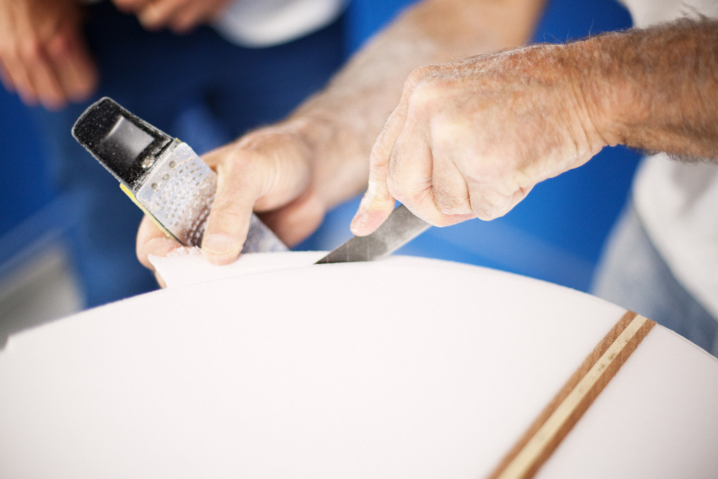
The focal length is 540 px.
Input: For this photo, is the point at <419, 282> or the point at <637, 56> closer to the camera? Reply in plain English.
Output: The point at <637, 56> is in front.
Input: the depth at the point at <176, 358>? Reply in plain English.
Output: Its depth is about 33.3 centimetres.
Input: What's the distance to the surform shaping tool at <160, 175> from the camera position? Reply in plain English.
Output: Approximately 36.7 centimetres.
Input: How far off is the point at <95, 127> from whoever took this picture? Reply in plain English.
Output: Estimated at 35.4 centimetres.
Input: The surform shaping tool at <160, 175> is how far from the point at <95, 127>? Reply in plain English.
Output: I get 4.9 centimetres.
